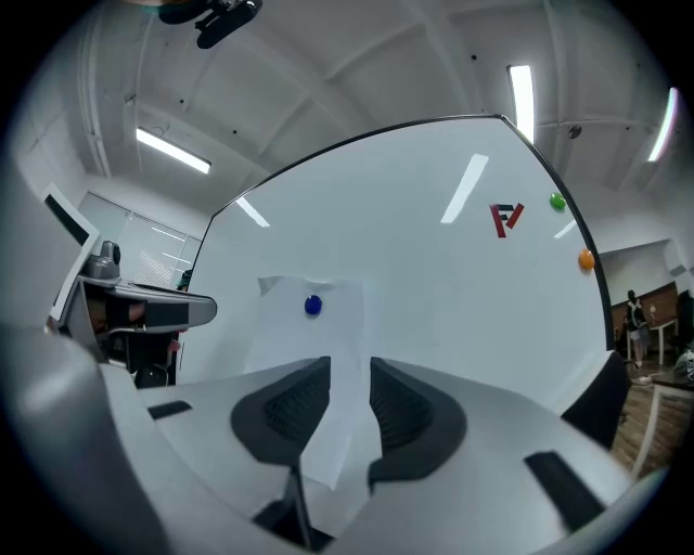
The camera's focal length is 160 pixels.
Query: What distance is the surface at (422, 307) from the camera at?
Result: 7.3 inches
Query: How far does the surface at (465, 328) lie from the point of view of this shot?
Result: 6.2 inches
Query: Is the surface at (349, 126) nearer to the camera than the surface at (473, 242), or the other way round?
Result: The surface at (473, 242)
